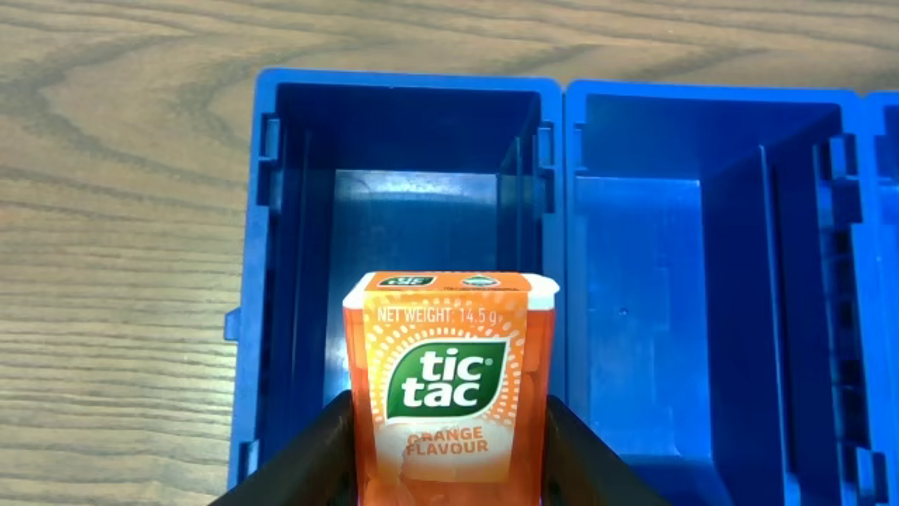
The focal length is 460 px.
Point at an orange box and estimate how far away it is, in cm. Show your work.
Pixel: (447, 329)
Edge pixels: (353, 389), (547, 389)
Size in pixels = 547 - 353 = 194 px
True size ≈ 3.4 cm
Depth = focal length · true size / size in pixels = 460 · 3.4 / 194 = 8.1 cm
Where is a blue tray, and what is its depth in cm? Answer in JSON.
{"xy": [707, 224], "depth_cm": 21.9}
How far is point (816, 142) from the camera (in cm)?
15.7
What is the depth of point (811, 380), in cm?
15.4
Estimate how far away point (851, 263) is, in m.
0.14
